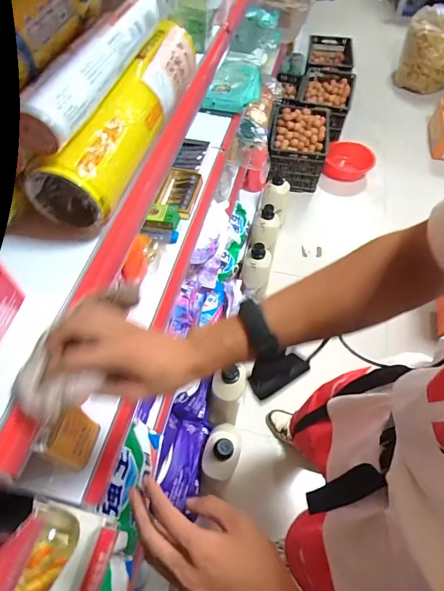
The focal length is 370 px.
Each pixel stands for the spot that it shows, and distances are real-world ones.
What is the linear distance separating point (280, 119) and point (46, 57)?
2.151 meters

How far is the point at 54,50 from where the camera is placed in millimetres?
440

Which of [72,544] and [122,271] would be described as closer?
[72,544]

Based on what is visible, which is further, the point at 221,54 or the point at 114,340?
the point at 221,54

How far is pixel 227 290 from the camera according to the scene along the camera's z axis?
152.6cm

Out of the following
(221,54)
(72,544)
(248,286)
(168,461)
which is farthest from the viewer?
(248,286)

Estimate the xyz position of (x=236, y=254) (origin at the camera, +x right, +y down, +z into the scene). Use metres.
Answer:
(0.062, -0.181, 1.630)

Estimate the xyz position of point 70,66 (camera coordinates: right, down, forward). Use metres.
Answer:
(-0.157, -0.238, 0.387)

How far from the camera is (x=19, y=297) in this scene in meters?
0.383

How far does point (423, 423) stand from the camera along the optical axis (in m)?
0.323

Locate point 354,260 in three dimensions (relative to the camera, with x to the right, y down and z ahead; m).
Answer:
(0.133, -0.035, 0.374)

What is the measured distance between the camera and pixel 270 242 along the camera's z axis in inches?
65.74

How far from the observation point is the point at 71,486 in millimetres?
565

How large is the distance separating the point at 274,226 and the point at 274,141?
2.561 ft

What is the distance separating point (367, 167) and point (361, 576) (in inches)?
97.14

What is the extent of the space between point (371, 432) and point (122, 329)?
12.99 inches

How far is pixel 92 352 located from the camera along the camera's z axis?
0.349 metres

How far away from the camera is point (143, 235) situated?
0.816 m

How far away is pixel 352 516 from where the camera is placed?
0.443 metres

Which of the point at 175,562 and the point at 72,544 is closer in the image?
the point at 175,562

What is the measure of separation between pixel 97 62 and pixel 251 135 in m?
1.021

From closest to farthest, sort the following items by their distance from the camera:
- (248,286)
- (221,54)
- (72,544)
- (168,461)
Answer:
(72,544) < (168,461) < (221,54) < (248,286)

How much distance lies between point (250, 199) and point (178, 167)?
110.3cm
